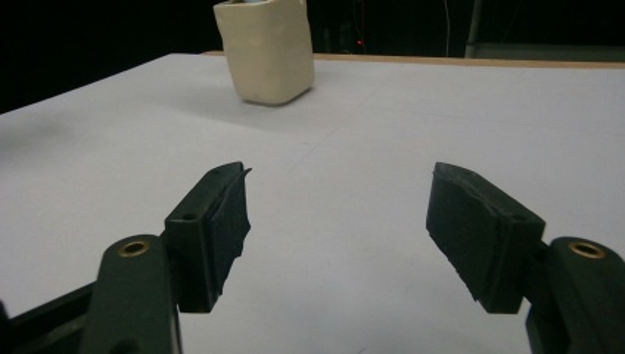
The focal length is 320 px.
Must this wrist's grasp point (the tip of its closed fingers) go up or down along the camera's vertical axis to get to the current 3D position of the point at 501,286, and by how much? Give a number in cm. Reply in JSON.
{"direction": "down", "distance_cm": 1.9}

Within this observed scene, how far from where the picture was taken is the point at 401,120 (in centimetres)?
30.1

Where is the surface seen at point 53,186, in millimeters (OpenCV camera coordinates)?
(-229, 9, 282)

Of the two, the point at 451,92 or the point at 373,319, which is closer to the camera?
the point at 373,319

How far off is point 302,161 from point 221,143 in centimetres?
9.3

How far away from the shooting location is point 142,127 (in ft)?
1.209

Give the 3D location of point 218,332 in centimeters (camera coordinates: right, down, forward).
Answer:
(-4.4, 7.3, 15.0)

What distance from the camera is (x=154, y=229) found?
21.7 centimetres

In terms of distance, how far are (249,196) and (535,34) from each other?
170.6 centimetres

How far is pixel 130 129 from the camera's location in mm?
367

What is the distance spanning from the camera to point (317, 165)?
25.5 centimetres

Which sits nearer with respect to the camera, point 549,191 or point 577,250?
point 577,250

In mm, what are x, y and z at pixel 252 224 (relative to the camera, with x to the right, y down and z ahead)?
(-38, 31, 209)

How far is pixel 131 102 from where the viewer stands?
0.449 meters

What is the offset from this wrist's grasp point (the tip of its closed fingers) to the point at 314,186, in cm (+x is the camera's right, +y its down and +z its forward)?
(-0.7, 0.1, 12.1)

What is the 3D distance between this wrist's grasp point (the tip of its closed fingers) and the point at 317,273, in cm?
7.4

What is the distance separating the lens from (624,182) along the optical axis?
7.71 inches

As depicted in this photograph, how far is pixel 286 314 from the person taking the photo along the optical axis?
154 mm

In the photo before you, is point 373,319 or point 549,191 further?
point 549,191

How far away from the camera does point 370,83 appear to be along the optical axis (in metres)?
0.392

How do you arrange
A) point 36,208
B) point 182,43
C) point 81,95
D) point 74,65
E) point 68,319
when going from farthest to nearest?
point 182,43, point 74,65, point 81,95, point 36,208, point 68,319

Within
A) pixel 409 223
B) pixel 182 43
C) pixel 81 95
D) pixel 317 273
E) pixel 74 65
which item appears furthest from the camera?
pixel 182 43

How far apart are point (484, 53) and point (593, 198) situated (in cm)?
155.0

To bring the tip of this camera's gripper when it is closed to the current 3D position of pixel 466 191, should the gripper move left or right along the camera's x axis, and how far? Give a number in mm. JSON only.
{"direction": "right", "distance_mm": 31}

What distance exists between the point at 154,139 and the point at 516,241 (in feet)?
1.131

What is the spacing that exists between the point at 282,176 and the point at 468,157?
141 millimetres

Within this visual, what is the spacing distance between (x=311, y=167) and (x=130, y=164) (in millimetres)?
175
